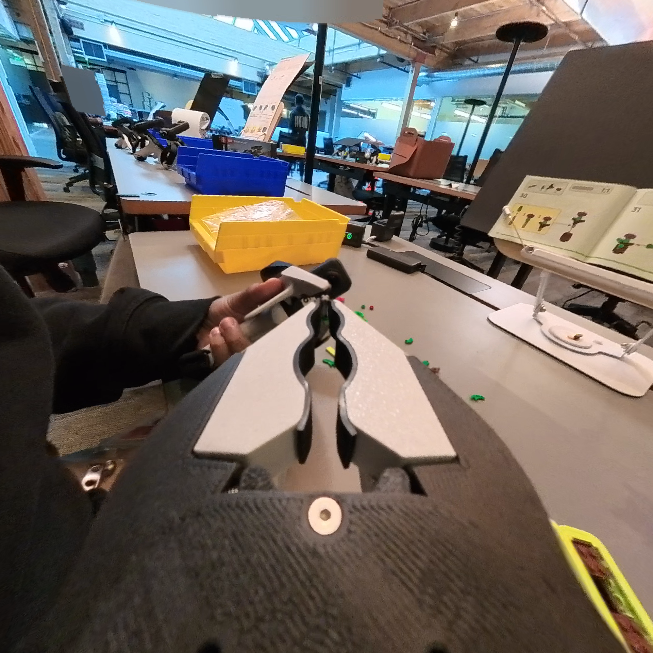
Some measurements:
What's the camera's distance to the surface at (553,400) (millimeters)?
349 mm.
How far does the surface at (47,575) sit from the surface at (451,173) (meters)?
4.470 m.
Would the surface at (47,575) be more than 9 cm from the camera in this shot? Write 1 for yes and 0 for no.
1
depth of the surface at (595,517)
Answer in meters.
0.233 m.
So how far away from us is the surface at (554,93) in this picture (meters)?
0.428 m.
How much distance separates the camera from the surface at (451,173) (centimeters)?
362.5 cm.
